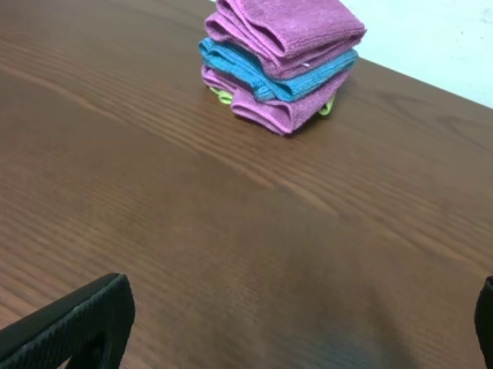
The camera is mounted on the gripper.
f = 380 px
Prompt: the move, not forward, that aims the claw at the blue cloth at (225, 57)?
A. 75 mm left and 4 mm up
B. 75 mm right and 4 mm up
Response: A. 75 mm left and 4 mm up

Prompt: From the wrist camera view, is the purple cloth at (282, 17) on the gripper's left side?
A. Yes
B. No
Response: A. Yes

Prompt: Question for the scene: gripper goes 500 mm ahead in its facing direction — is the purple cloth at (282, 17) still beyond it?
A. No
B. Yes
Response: A. No

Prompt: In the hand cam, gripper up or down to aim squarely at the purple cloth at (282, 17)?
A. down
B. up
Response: B. up

